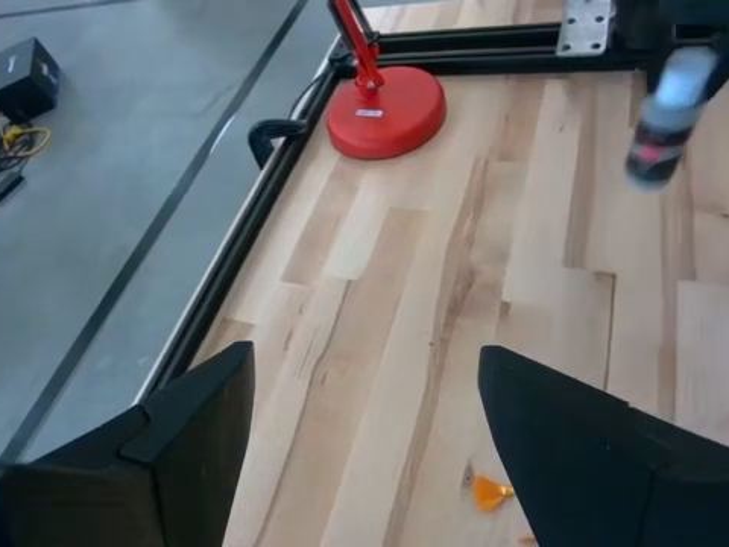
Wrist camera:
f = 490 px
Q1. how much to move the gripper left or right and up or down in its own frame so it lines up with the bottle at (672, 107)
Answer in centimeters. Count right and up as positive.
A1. 21.0, 5.2

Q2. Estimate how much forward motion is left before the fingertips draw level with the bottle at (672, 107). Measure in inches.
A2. 9.1

